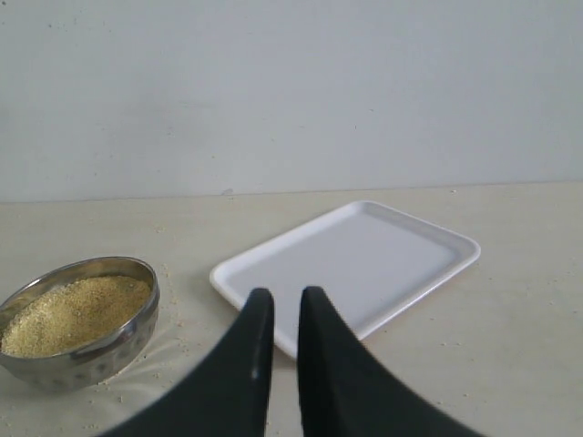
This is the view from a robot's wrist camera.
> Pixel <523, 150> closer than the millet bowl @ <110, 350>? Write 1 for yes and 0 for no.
0
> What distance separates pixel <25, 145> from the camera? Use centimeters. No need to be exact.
Maybe 74 cm.
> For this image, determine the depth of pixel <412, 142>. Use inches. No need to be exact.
Its depth is about 25 in.
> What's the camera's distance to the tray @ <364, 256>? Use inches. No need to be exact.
About 21 in from the camera.
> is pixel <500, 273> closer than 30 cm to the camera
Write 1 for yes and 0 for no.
0
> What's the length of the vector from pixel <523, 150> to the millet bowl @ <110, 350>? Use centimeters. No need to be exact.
My estimate is 57 cm.
